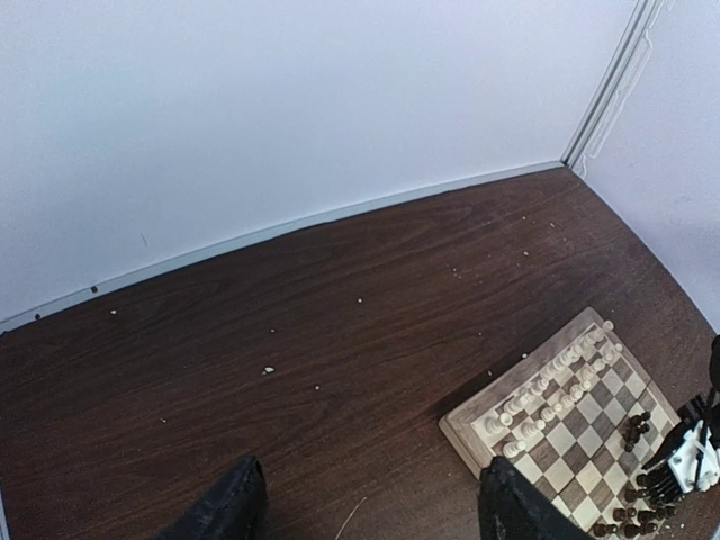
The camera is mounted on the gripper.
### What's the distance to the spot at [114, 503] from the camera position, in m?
About 0.270 metres.

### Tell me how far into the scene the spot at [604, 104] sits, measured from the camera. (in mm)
About 660 millimetres.

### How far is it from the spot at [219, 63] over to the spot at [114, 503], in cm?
About 44.7 centimetres.

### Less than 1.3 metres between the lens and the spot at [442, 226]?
Yes.

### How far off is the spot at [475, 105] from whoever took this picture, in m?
About 0.533 metres.

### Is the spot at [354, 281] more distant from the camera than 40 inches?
No.

